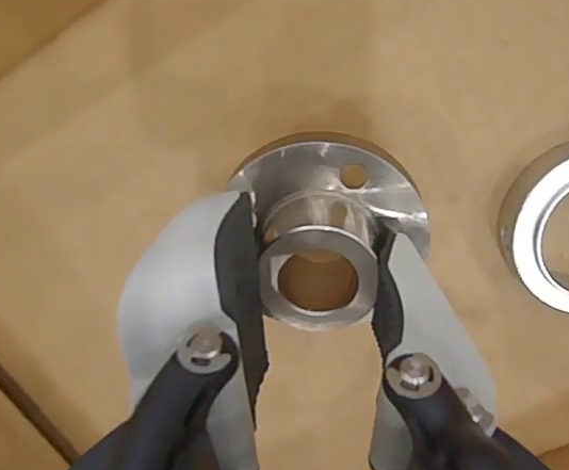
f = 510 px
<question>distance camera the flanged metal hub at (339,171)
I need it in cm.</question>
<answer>12 centimeters</answer>
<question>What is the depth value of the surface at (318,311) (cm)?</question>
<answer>12 centimeters</answer>
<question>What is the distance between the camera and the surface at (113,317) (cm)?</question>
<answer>18 centimeters</answer>
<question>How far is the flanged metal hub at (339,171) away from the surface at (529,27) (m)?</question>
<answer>0.07 meters</answer>
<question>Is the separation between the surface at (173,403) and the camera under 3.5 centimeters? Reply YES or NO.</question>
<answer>NO</answer>
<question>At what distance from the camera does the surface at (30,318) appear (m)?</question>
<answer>0.18 meters</answer>
